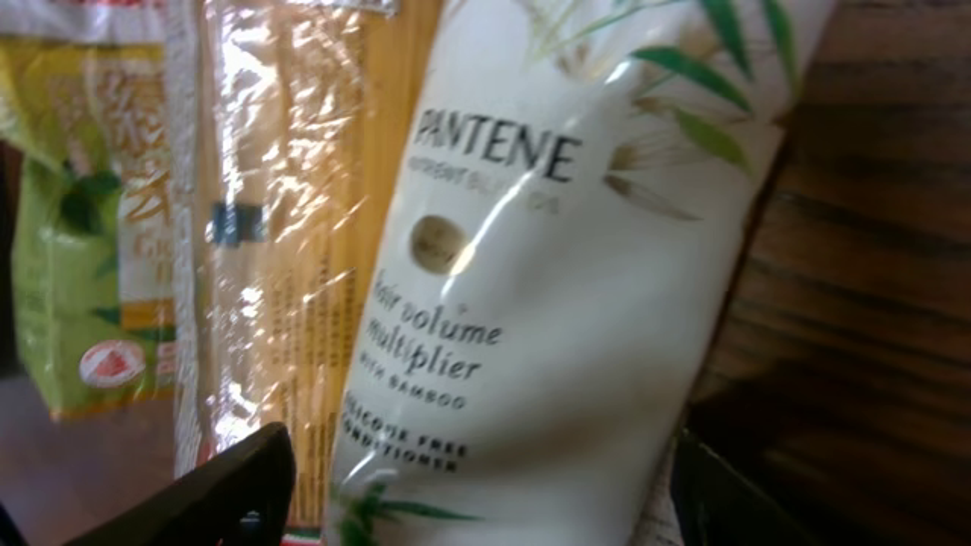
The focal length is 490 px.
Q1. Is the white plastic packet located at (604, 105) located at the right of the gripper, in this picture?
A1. Yes

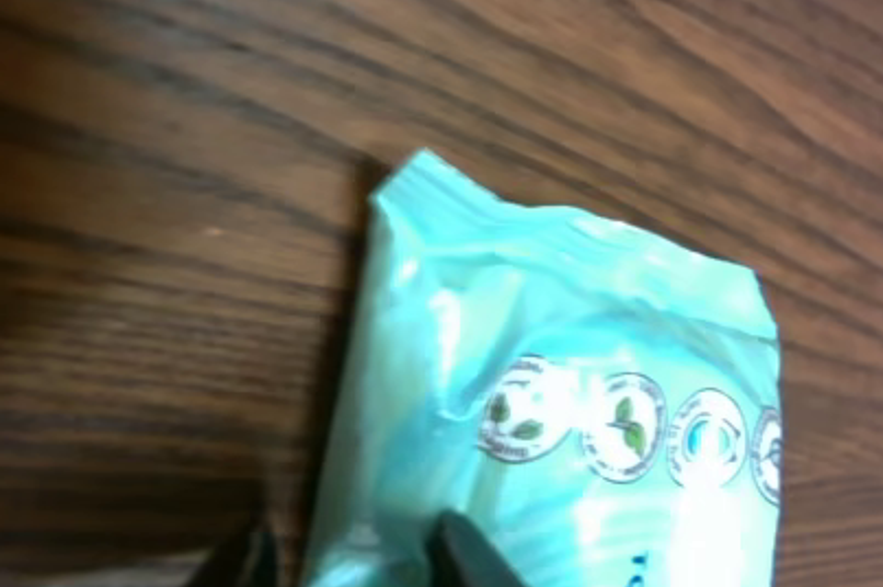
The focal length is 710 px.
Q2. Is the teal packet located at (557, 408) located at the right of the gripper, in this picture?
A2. Yes

